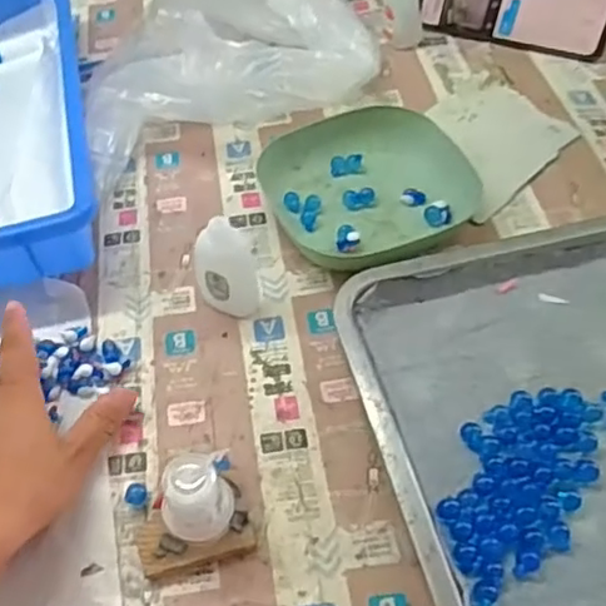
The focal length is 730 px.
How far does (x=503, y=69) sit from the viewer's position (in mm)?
653

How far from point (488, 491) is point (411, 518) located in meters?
0.051

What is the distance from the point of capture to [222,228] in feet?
1.493

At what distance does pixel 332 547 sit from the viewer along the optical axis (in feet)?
1.289

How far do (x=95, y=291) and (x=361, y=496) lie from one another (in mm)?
237

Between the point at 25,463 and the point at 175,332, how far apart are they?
0.476ft

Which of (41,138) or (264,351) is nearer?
(264,351)

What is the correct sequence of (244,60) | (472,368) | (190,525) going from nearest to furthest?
(190,525) → (472,368) → (244,60)

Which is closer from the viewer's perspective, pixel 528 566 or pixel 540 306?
pixel 528 566

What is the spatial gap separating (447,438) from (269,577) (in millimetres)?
128

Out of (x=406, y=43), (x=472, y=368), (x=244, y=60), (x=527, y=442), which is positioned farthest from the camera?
(x=406, y=43)

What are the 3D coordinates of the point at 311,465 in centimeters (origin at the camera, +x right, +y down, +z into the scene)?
(0.4, 9.4, 42.4)

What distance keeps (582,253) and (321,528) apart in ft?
0.843

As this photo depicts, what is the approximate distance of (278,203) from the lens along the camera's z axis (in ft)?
1.812

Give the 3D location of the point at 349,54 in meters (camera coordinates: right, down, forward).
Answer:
(0.037, -0.199, 0.598)

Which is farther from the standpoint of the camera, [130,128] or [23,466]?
[130,128]

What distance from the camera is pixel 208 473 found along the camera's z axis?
1.205 feet

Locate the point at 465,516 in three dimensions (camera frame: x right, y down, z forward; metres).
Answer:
(0.086, 0.114, 0.393)

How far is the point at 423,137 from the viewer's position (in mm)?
567

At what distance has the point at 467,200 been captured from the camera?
540mm

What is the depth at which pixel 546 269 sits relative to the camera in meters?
0.497

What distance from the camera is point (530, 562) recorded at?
1.237 ft

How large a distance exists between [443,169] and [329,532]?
288 mm
